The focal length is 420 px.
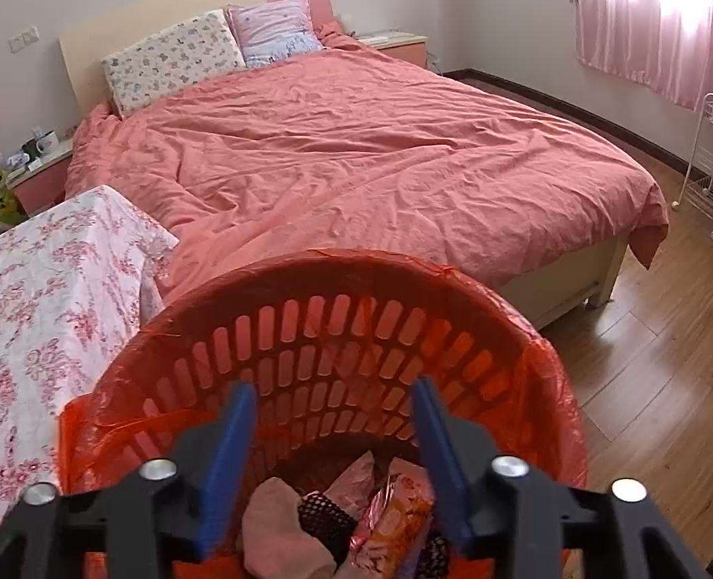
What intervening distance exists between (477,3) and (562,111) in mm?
987

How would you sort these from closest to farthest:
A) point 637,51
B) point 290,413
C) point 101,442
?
point 101,442
point 290,413
point 637,51

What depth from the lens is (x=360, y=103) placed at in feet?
4.215

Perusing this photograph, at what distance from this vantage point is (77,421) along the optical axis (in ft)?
0.679

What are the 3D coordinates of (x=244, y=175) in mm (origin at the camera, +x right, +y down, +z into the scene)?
(-268, -275, 965)

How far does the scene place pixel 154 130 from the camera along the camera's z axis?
1.431 metres

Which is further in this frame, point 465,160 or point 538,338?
point 465,160

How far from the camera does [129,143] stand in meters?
1.368

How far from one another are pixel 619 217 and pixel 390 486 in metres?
0.817

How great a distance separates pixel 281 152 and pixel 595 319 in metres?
1.017

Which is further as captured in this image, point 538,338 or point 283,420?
point 283,420

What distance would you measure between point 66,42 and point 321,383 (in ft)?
7.574

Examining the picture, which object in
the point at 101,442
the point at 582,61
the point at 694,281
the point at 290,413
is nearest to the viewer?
the point at 101,442

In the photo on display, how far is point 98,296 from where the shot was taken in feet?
1.080

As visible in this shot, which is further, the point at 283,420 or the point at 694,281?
the point at 694,281

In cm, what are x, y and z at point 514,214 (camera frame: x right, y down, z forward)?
(29.3, -13.7, 72.9)

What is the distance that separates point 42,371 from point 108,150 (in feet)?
4.653

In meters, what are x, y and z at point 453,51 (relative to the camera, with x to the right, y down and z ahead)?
(0.740, -1.754, 2.692)

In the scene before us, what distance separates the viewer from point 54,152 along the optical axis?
1.654 m

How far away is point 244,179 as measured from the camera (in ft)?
3.121

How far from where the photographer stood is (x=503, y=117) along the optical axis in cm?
104.8

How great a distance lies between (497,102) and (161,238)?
1089 mm

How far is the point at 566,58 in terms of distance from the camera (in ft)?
6.618
